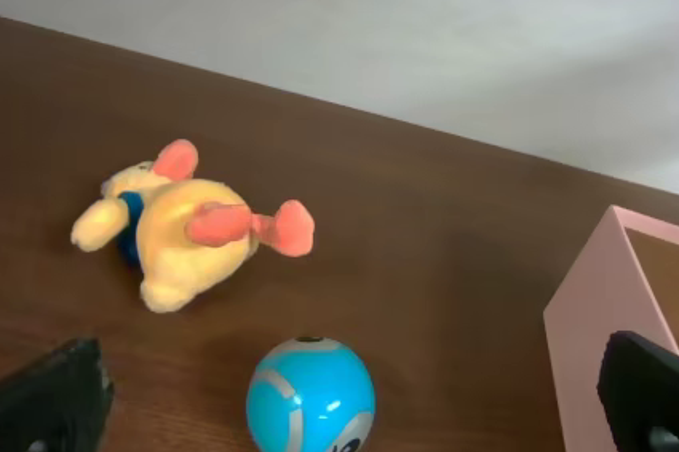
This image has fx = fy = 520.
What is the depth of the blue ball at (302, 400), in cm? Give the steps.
Physical size: about 5.6 cm
Endpoints: (246, 400), (374, 400)
Size in pixels = 374 - 246 = 128 px
Distance from the camera = focal length * physical size / size in pixels = 520 * 5.6 / 128 = 22.8 cm
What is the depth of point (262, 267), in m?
0.35
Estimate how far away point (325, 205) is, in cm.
43.1
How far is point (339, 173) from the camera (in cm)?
48.0
